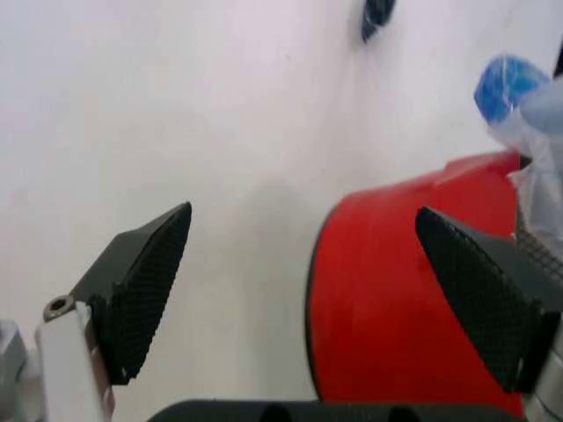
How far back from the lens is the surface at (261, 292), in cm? Maybe 48.3 centimetres.
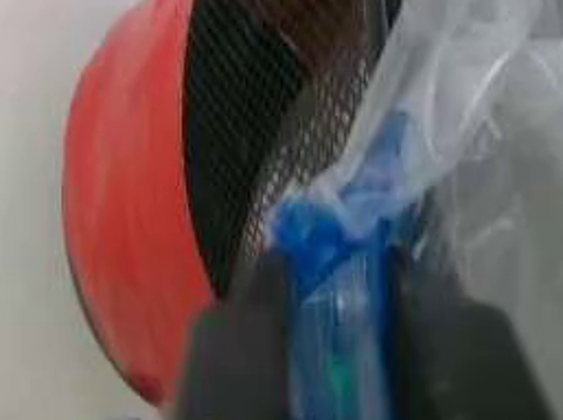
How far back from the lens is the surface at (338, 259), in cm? Maybe 13.8 centimetres.
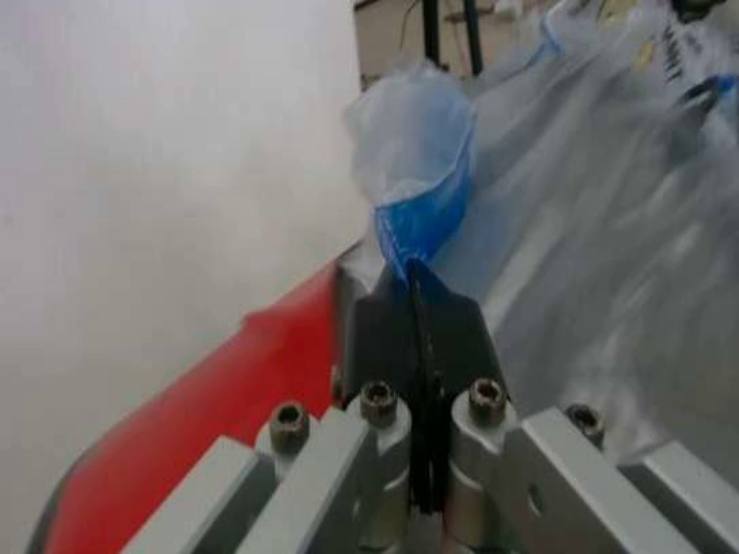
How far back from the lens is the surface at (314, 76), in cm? Maybe 66.9 centimetres.
